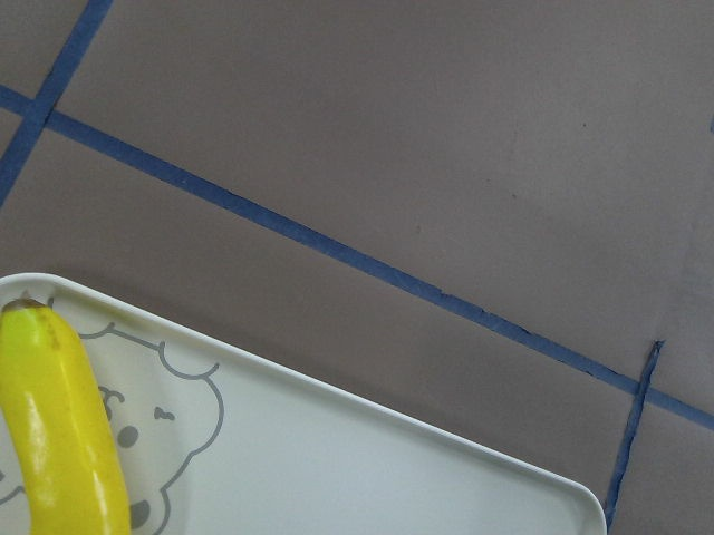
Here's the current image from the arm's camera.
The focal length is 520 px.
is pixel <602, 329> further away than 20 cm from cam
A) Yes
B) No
A
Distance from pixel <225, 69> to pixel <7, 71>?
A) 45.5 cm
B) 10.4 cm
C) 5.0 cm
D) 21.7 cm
B
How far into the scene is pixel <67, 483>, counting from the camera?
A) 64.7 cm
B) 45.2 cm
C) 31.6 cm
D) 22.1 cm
D
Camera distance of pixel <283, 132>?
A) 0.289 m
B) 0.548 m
A
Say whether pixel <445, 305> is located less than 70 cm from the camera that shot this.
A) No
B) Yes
B
